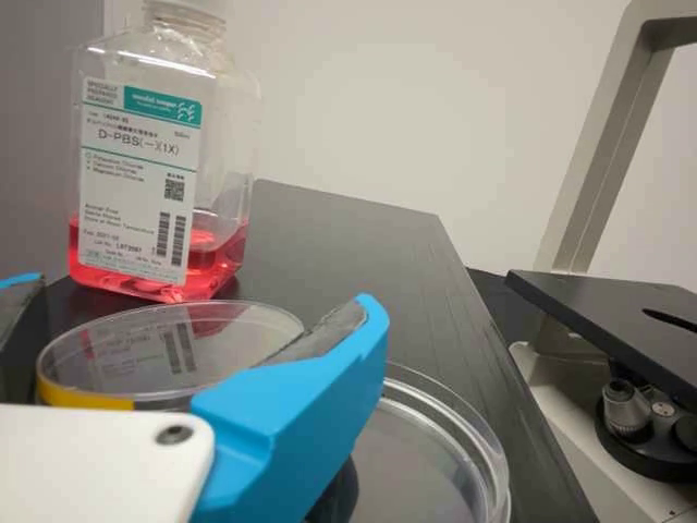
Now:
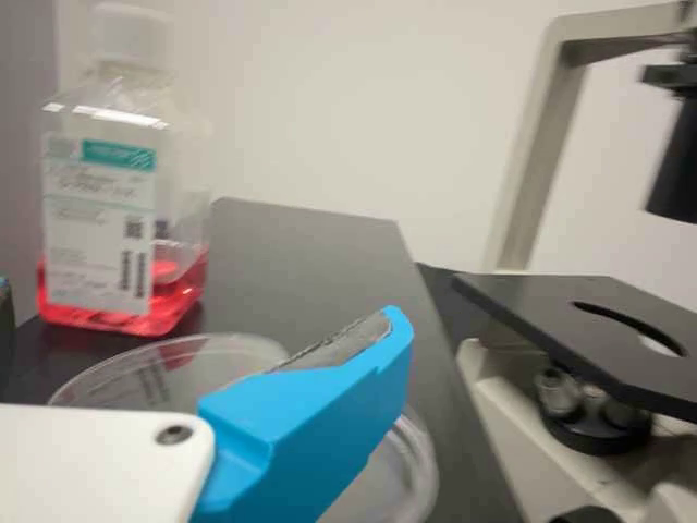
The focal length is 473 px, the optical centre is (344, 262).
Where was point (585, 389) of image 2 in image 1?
[654, 407]
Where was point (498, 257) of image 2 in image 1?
[556, 257]
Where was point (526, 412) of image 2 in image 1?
[583, 428]
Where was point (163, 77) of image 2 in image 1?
[216, 27]
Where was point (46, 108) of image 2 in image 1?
[89, 49]
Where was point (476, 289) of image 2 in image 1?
[531, 285]
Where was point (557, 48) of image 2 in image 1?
[639, 29]
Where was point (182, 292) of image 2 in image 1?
[219, 265]
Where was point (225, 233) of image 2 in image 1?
[263, 215]
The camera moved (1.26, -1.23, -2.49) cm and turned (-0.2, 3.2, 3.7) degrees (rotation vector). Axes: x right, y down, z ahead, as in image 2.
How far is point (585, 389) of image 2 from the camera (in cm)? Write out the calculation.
In image 1: (654, 407)
Lens distortion: small
Without the rotation = (654, 407) rotated by (0.2, -3.2, -3.7) degrees = (625, 382)
Disparity in x = 625 - 585 = 40 px
Pixels from centre = 625 - 344 = 281 px
Depth = (focal length × move right - pixels from centre × move ahead) / disparity = (473 × 1.26 - 281 × (-2.49)) / 40 = (595.98 - (-699.69)) / 40 = 1295.67 / 40 = 32.4 cm
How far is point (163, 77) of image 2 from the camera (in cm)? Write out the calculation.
In image 1: (216, 27)
Lens distortion: small
Without the rotation = (216, 27) rotated by (0.2, -3.2, -3.7) degrees = (172, 31)
Disparity in y = 31 - 77 = -46 px
Pixels from centre = 31 - 262 = -231 px
Depth = (focal length × move down - pixels from centre × move ahead) / disparity = (473 × (-1.23) - (-231) × (-2.49)) / (-46) = (-581.79 - 575.19) / (-46) = -1156.98 / (-46) = 25.2 cm
